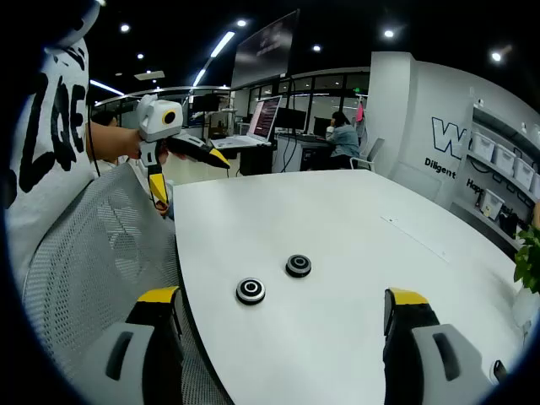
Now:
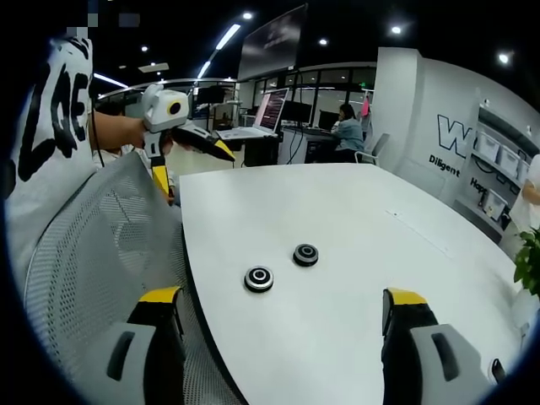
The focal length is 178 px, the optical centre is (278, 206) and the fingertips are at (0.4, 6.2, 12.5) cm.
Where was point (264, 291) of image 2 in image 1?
[256, 303]
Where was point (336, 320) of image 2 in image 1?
[330, 329]
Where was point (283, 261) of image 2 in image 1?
[275, 272]
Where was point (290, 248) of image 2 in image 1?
[283, 259]
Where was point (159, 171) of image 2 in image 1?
[156, 179]
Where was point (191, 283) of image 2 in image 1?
[184, 295]
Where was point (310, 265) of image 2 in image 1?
[303, 276]
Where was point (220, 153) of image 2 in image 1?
[215, 162]
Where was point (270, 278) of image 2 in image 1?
[262, 289]
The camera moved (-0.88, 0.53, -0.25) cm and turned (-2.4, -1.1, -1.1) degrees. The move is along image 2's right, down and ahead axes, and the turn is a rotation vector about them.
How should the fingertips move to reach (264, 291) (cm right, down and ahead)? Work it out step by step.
Same point in image 1: (256, 303)
Lens distortion: too large to triangulate
Depth by eye ≈ 24.0 cm
Right of the camera ≈ -2.1 cm
Down from the camera ≈ 12.6 cm
Offset = (right, down, depth) - fingertips = (-2.1, 12.6, 24.0) - (0.4, 6.2, 12.5) = (-2.5, 6.4, 11.5) cm
Between the fingers? no
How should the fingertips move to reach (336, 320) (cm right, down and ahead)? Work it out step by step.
Same point in image 1: (330, 329)
Lens distortion: too large to triangulate
Depth by eye ≈ 20.6 cm
Right of the camera ≈ 8.2 cm
Down from the camera ≈ 16.1 cm
Offset = (right, down, depth) - fingertips = (8.2, 16.1, 20.6) - (0.4, 6.2, 12.5) = (7.8, 9.9, 8.1) cm
Between the fingers? no
